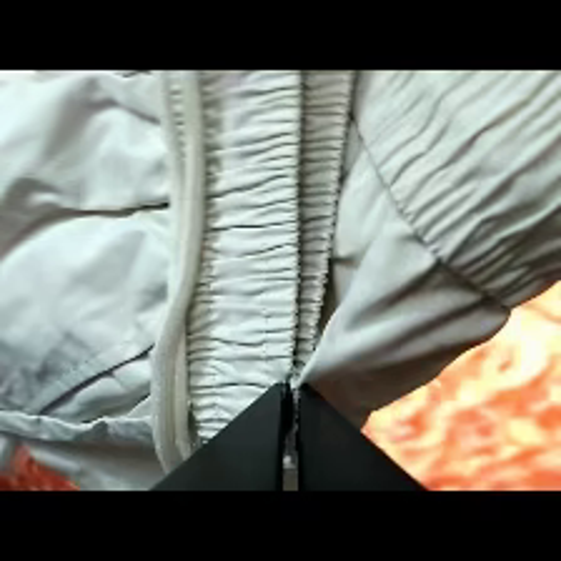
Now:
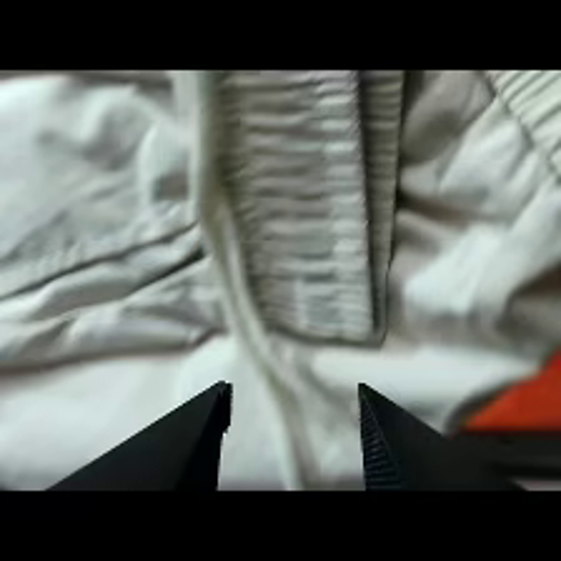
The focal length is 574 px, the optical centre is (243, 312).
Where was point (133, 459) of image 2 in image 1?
on the gripper
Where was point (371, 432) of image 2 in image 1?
on the gripper
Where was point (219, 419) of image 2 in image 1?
on the gripper
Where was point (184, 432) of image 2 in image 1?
on the gripper
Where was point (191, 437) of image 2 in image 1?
on the gripper
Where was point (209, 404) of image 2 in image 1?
on the gripper
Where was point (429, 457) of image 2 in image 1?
on the gripper
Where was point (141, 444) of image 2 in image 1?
on the gripper
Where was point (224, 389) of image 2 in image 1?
on the gripper
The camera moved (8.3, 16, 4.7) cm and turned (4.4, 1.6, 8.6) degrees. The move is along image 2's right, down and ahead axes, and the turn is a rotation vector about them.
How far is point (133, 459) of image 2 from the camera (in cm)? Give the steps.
Same point in image 1: it moves with the camera, so can't triangulate
Depth: about 11.4 cm
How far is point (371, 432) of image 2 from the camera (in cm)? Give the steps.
Same point in image 1: it moves with the camera, so can't triangulate
Depth: about 14.3 cm
